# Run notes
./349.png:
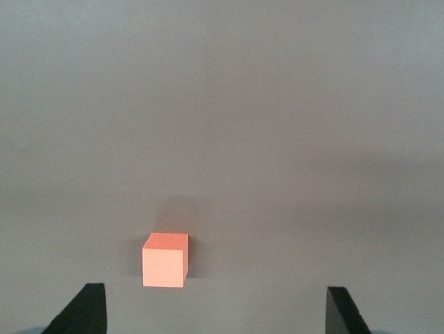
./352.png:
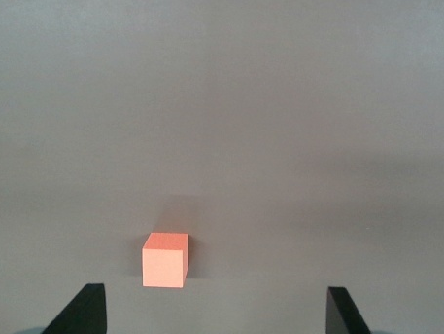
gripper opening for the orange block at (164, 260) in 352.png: 2.7in.
